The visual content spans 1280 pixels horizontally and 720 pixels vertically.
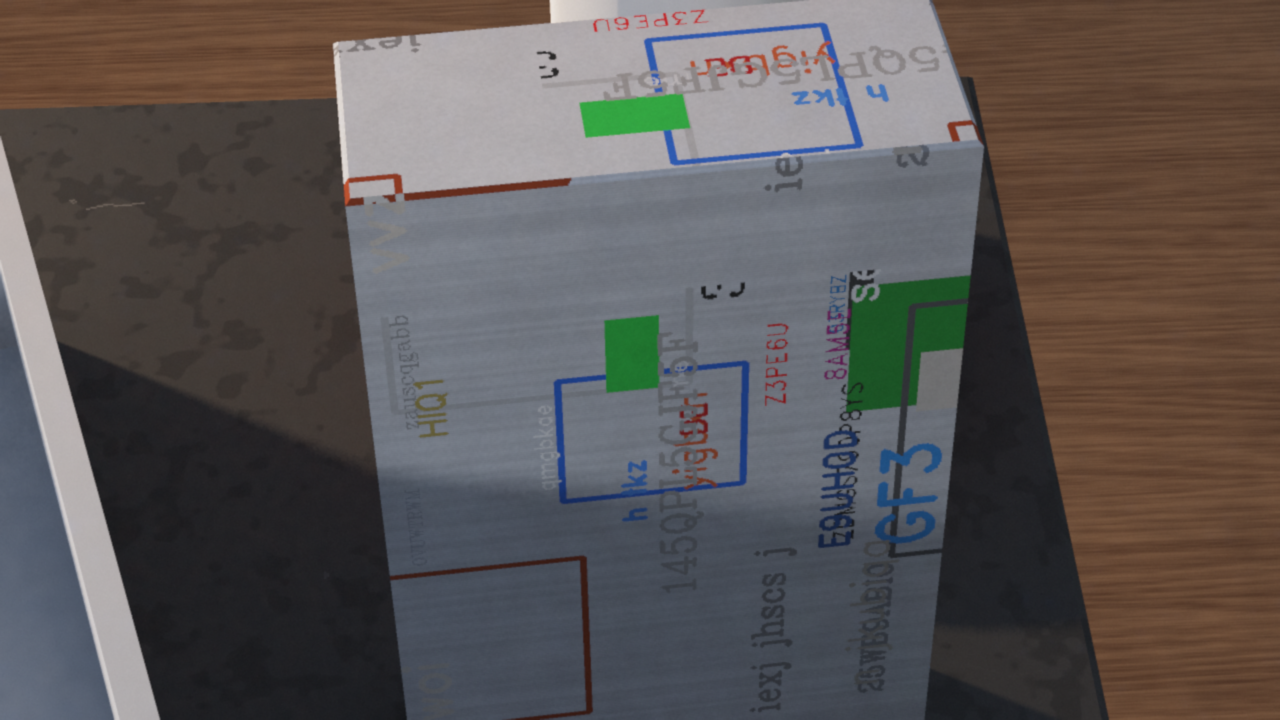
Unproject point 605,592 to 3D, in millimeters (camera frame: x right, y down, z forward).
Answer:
(-6, 40, 448)

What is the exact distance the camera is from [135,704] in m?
0.371

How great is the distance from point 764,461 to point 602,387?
0.034m

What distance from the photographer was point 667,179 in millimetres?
385

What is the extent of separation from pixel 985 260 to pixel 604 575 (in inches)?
7.92

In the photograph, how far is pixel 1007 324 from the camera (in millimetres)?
599

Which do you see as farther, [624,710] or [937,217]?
[624,710]

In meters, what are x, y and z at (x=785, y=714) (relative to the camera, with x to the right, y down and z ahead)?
(0.027, 0.065, 0.478)

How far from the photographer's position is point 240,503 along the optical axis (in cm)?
56.2

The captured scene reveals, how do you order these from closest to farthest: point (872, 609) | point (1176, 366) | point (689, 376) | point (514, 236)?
point (514, 236), point (689, 376), point (872, 609), point (1176, 366)

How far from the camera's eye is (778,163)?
0.386 m

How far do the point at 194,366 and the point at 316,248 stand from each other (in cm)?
4.7

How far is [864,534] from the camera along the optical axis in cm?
44.6

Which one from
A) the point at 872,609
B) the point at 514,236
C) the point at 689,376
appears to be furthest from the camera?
the point at 872,609

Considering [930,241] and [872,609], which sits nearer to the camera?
[930,241]

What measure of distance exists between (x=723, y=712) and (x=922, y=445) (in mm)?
73

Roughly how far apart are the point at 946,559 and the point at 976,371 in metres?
0.058

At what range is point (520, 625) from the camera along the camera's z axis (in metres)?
0.451

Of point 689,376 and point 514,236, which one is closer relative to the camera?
point 514,236

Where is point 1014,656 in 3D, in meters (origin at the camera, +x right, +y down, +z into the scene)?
(0.076, 0.060, 0.529)

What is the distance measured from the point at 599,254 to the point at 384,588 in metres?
0.171

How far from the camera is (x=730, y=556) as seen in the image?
1.461 ft

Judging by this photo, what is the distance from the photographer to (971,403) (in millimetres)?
581
